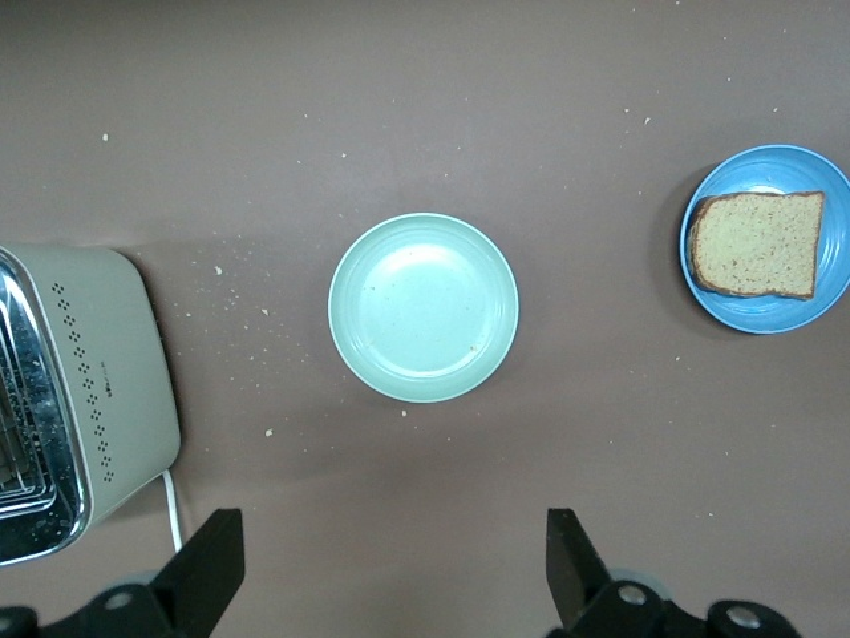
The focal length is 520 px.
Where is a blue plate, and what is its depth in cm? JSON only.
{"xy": [777, 166], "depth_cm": 55.1}
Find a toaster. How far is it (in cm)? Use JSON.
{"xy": [89, 431], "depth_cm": 40.5}
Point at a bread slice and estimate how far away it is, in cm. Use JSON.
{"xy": [751, 239], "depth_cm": 54.2}
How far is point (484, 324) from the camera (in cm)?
55.6
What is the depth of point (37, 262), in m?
0.396
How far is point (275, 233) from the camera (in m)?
0.548
